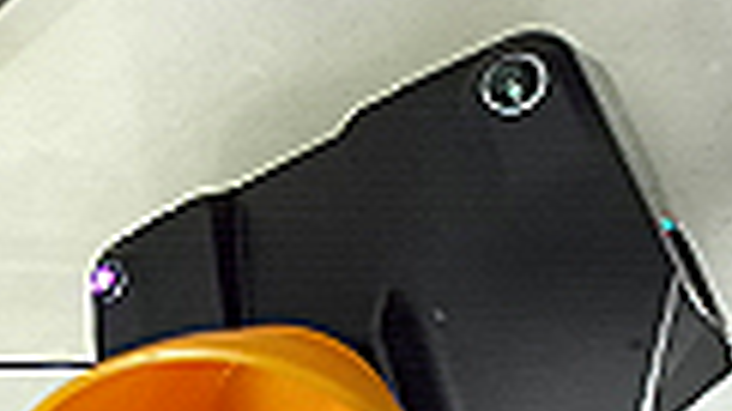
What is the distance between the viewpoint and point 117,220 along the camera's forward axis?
3.668 ft

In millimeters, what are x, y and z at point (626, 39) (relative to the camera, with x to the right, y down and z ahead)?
(325, -209, 724)

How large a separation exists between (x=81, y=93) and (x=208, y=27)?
401mm

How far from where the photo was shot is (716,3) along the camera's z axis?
687 millimetres

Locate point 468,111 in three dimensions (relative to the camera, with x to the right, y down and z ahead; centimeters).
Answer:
(9.0, -8.3, 49.9)

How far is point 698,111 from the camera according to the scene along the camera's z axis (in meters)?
0.675

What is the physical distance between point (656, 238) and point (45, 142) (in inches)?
52.18

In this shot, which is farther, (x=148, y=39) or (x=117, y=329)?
(x=148, y=39)

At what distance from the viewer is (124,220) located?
1109 millimetres

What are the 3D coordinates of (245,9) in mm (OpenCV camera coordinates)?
(-228, -369, 1027)

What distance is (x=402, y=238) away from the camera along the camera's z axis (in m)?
0.496

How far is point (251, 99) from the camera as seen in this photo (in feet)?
3.253

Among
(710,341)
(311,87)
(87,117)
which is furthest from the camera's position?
(87,117)

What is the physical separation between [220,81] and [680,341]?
872 mm

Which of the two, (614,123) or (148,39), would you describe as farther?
(148,39)

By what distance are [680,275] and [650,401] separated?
0.295 feet

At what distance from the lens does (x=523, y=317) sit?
1.421 ft

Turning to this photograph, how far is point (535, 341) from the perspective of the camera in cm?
42.5

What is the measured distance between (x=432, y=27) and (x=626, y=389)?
61.8 centimetres

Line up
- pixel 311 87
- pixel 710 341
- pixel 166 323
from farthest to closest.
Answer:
1. pixel 311 87
2. pixel 166 323
3. pixel 710 341

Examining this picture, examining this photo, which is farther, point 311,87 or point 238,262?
point 311,87

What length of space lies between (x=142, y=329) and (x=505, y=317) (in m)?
0.443

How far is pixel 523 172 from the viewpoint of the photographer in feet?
1.521
